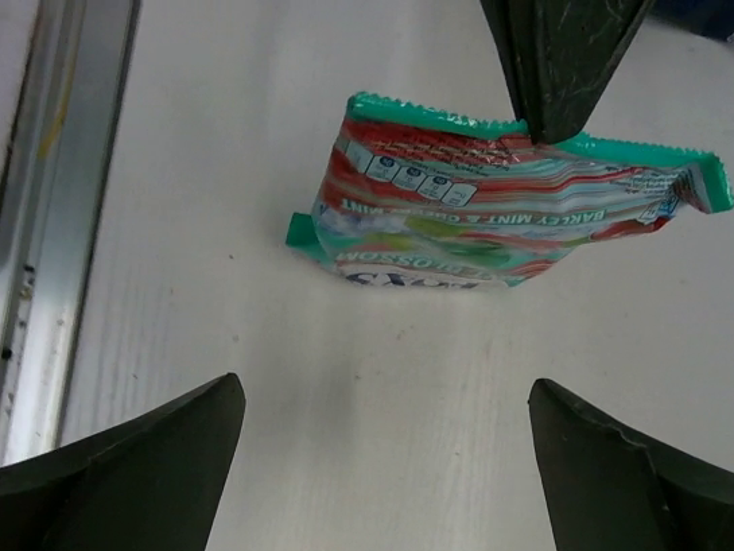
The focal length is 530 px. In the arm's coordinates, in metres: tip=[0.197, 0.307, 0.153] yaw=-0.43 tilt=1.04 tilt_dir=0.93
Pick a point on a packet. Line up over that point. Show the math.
Packet: pixel (435, 198)
Where the gripper would land: (309, 389)
Gap right in the image ≈ 0.020 m
Gap up in the image ≈ 0.063 m
Image right, in the arm's axes = (cos(yaw), sin(yaw)) = (cos(-0.43), sin(-0.43)) = (0.909, -0.417)
Image up, in the arm's axes = (-sin(yaw), cos(yaw)) = (0.417, 0.909)
Move = gap right × image right + gap up × image up = 0.020 × (0.909, -0.417) + 0.063 × (0.417, 0.909) = (0.044, 0.049) m
Target = tip + move = (0.197, 0.307) + (0.044, 0.049) = (0.241, 0.356) m
Length of the move = √(0.044² + 0.049²) = 0.066 m
Lined up before the move (within 0.02 m)? 0.066 ≥ 0.02, so no
